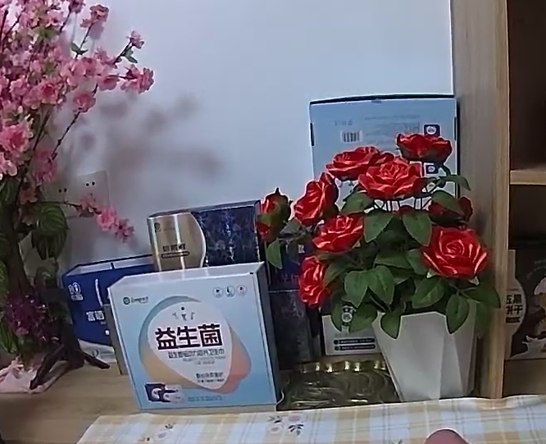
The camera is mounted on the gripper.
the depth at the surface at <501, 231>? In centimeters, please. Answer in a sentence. From the viewpoint of this photo, the surface at <501, 231> is 62.3 cm away.
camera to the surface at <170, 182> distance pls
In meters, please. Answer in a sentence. Looking through the camera, the surface at <170, 182> is about 1.117 m away.
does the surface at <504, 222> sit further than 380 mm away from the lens Yes.
